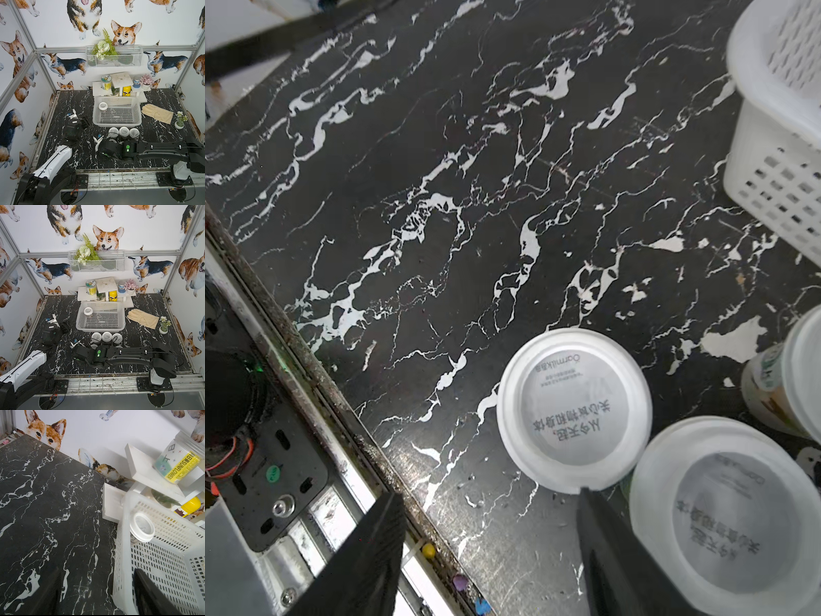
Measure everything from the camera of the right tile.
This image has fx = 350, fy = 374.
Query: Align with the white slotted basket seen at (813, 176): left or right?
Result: The answer is right.
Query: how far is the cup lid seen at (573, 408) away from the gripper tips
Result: Around 79 mm to the cup lid seen at (573, 408).
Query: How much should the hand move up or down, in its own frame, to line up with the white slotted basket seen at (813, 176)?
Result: Jog 67 mm up.
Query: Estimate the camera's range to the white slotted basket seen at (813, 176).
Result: Close to 174 mm.
